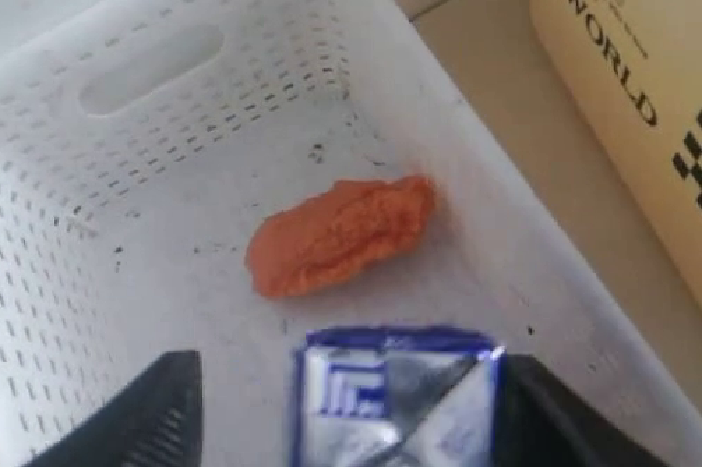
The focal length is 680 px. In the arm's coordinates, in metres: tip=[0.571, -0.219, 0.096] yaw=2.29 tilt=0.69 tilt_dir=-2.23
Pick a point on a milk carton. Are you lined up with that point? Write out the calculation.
Milk carton: pixel (399, 453)
Going straight down, the gripper lands at: (372, 408)
Offset right in the picture ~ 0.006 m
Offset up in the picture ~ -0.009 m
Picture right, in the arm's axes = (cos(yaw), sin(yaw)) = (cos(2.29), sin(2.29)) = (-0.659, 0.752)
Picture up, in the arm's axes = (-sin(yaw), cos(yaw)) = (-0.752, -0.659)
Move = offset right * picture right + offset up * picture up = 0.006 * (-0.659, 0.752) + (-0.009) * (-0.752, -0.659) = (0.003, 0.010) m
Goal = tip + move = (0.571, -0.219) + (0.003, 0.010) = (0.574, -0.209) m
Length of the move = sqrt(0.003**2 + 0.010**2) = 0.010 m
Lined up (within 0.02 m)? 0.010 < 0.02, so yes
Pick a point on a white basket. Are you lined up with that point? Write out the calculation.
White basket: pixel (30, 237)
Going straight down, the gripper lands at: (372, 408)
Offset right in the picture ~ -0.127 m
Offset up in the picture ~ 0.060 m
Picture right, in the arm's axes = (cos(yaw), sin(yaw)) = (cos(2.29), sin(2.29)) = (-0.659, 0.752)
Picture up, in the arm's axes = (-sin(yaw), cos(yaw)) = (-0.752, -0.659)
Move = offset right * picture right + offset up * picture up = -0.127 * (-0.659, 0.752) + 0.060 * (-0.752, -0.659) = (0.039, -0.135) m
Goal = tip + move = (0.571, -0.219) + (0.039, -0.135) = (0.610, -0.354) m
Length of the move = sqrt(0.039**2 + (-0.135)**2) = 0.141 m
Lined up (within 0.02 m)? 0.141 >= 0.02, so no
